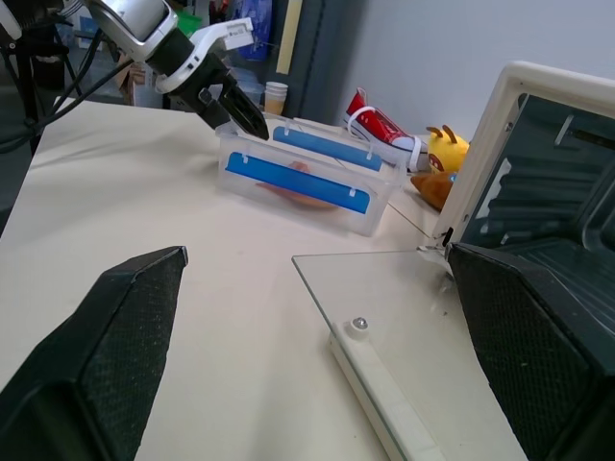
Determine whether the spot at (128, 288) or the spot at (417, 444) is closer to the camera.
The spot at (128, 288)
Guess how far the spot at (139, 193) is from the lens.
Approx. 38.0 centimetres
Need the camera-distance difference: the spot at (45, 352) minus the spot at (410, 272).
Approx. -29.5 centimetres
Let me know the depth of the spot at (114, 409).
Approx. 6.2 centimetres
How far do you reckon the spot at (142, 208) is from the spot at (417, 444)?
Approx. 29.7 centimetres
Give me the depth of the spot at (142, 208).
Approx. 35.6 centimetres
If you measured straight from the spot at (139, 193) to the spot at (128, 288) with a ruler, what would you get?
Approx. 34.0 centimetres
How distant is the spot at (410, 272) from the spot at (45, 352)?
Approx. 32.7 centimetres
